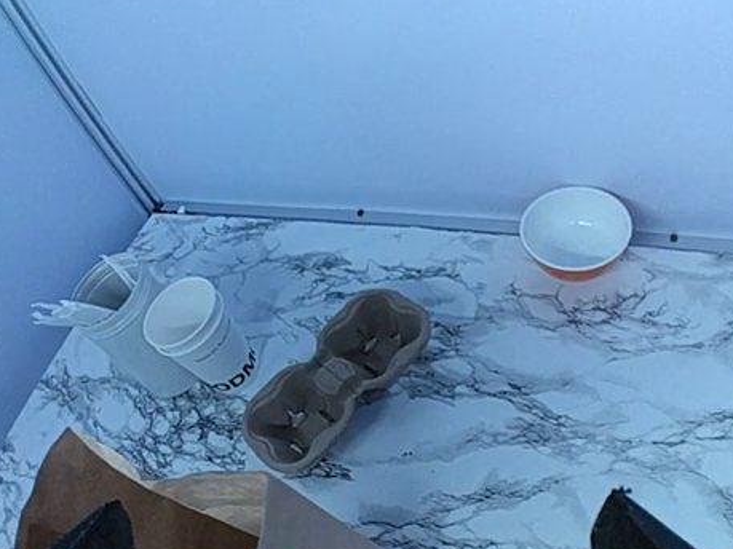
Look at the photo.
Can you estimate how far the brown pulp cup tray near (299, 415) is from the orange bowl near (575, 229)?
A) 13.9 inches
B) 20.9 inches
A
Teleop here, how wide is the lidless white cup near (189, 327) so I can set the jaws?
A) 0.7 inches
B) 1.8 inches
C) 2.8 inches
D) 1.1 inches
C
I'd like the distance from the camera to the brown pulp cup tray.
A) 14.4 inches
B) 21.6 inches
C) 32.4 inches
B
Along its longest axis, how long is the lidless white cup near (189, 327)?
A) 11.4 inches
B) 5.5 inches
B
